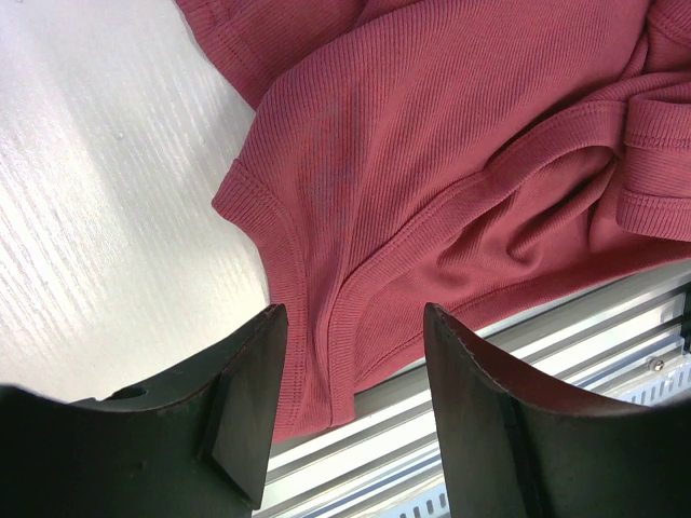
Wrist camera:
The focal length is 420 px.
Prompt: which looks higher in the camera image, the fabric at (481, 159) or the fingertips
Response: the fabric at (481, 159)

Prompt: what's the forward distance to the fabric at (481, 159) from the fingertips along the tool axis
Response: 86 millimetres

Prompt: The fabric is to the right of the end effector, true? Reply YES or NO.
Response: YES

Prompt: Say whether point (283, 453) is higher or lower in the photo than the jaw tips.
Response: lower

